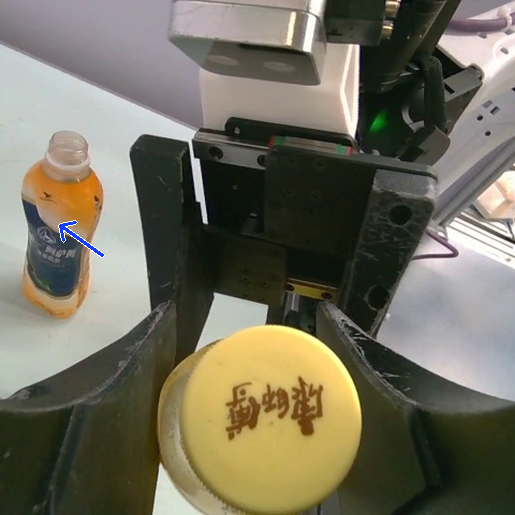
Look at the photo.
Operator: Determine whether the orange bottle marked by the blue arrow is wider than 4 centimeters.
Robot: yes
